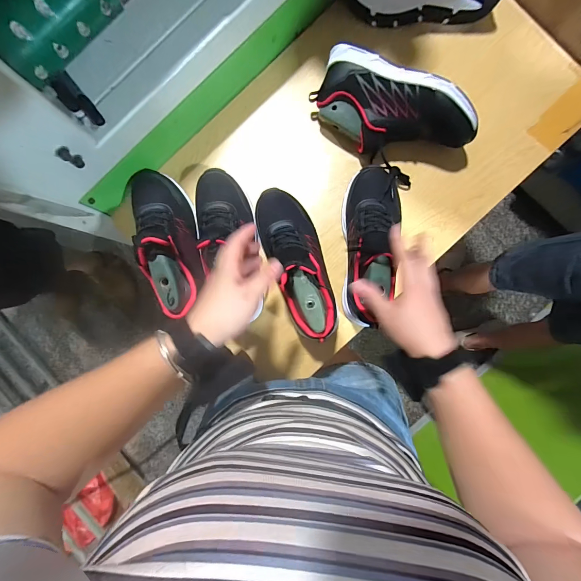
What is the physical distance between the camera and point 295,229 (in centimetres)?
48.4

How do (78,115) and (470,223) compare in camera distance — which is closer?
(78,115)

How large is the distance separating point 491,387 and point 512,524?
106.7 centimetres

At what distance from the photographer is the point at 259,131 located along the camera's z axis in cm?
55.7

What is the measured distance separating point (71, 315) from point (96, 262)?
1.018 feet

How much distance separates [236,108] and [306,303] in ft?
1.304

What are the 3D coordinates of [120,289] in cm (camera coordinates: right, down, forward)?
(-74.4, -0.3, 129.8)

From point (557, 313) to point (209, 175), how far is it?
0.951 meters

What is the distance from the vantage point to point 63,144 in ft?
1.272

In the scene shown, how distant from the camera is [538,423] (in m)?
1.001

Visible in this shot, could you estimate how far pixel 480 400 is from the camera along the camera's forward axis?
12.77 inches

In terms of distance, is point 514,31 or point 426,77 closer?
point 426,77

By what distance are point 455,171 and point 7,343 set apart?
176.3cm

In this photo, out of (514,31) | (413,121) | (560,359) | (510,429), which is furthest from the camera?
(560,359)

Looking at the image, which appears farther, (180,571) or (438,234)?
(438,234)

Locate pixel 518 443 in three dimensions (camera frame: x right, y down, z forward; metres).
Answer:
(0.233, 0.157, 0.304)

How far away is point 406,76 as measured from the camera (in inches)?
17.75

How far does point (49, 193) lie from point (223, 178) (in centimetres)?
25.0

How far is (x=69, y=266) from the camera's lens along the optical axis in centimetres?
105.0

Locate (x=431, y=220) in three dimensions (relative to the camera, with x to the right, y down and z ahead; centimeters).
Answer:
(25.5, -12.7, 53.7)

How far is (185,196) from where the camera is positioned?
0.525m

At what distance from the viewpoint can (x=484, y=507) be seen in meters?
0.300

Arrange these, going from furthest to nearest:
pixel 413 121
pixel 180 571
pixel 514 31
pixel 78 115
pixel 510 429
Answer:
pixel 514 31, pixel 413 121, pixel 78 115, pixel 510 429, pixel 180 571
